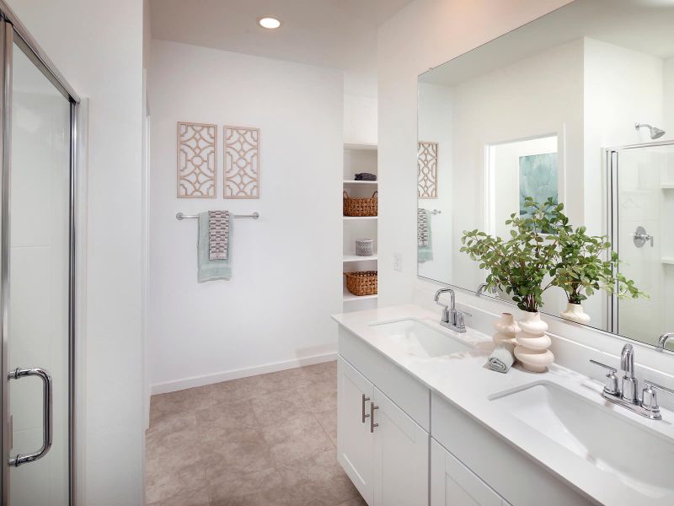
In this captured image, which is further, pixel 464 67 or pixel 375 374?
pixel 464 67

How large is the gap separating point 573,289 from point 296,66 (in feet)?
9.24

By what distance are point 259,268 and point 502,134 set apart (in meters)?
2.17

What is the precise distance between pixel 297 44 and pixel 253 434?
2.72 meters

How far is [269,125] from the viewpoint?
3.18 metres

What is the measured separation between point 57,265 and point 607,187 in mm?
1803

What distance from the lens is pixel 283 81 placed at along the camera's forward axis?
10.5 feet

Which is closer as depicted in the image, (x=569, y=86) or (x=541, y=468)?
(x=541, y=468)

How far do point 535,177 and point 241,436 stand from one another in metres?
2.15

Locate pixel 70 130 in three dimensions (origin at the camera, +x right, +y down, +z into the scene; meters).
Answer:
(-0.95, -0.44, 1.37)

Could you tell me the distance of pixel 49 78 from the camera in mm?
1131

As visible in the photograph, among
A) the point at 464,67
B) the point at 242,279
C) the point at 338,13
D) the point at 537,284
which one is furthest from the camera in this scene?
the point at 242,279

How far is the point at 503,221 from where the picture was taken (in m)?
1.65

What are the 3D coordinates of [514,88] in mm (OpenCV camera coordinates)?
(722, -667, 1572)

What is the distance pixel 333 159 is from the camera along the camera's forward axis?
3443 mm

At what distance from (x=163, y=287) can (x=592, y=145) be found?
277 cm

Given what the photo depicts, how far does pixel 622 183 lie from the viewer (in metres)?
1.19

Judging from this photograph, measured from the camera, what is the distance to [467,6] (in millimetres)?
1793

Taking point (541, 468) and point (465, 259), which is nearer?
point (541, 468)

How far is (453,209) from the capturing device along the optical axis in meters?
1.95

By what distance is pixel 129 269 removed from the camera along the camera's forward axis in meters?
1.51

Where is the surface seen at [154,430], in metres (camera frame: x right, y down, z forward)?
(-1.16, 1.12, 2.45)

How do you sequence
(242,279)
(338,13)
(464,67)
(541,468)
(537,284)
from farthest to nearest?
(242,279) > (338,13) > (464,67) > (537,284) > (541,468)
